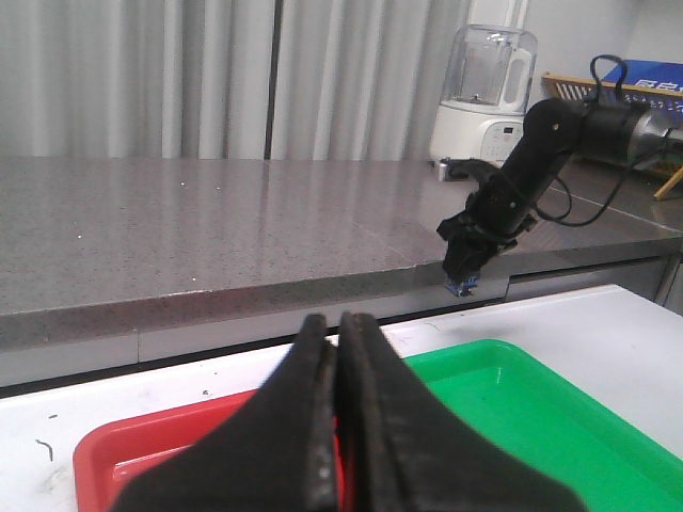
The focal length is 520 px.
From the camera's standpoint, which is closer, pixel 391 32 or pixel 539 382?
pixel 539 382

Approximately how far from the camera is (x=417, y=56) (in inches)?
53.51

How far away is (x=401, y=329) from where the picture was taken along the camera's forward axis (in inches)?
30.37

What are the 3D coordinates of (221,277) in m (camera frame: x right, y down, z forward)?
(-0.148, 0.056, 0.639)

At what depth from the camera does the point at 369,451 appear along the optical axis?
0.230 feet

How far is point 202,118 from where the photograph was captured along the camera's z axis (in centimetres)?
118.5

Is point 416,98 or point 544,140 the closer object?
point 544,140

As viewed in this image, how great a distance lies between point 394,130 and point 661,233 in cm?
68.7

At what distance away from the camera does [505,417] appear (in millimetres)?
602

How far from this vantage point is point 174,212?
83.7 centimetres

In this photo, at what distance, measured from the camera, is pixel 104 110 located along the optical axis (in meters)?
1.086

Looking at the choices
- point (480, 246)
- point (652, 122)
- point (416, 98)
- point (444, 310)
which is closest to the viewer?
point (652, 122)

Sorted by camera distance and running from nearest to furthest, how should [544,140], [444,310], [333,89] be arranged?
[544,140] → [444,310] → [333,89]

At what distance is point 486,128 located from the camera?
4.202 ft

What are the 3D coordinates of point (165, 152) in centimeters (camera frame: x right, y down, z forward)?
(-39.2, -17.9, 116.7)

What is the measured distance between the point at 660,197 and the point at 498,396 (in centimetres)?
104.0

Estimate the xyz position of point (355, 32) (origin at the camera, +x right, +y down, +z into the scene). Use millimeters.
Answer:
(33, -490, 1289)

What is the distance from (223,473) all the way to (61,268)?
0.634m

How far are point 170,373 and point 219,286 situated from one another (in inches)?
4.47

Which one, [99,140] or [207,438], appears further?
[99,140]

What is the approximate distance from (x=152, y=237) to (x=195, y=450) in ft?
2.318

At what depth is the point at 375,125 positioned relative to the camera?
1.427 m

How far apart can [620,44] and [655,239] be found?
93.7 cm
